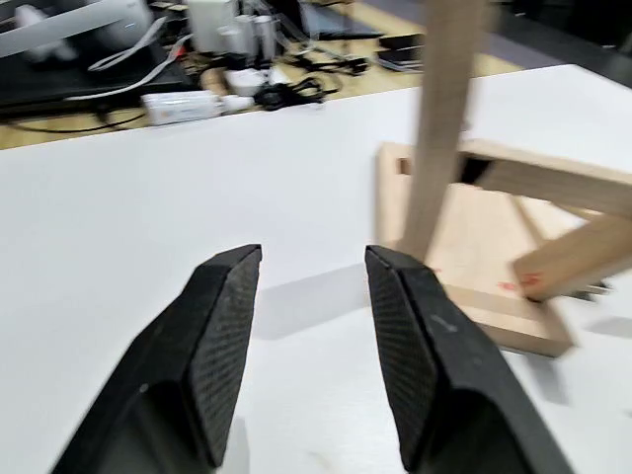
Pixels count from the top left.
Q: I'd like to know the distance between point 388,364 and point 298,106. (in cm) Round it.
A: 46 cm
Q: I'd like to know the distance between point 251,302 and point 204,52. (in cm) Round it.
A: 57 cm
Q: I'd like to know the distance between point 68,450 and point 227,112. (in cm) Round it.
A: 45 cm
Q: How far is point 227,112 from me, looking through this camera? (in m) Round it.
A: 0.42 m
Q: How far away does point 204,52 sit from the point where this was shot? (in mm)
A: 514 mm
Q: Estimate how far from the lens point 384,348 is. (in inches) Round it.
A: 3 in
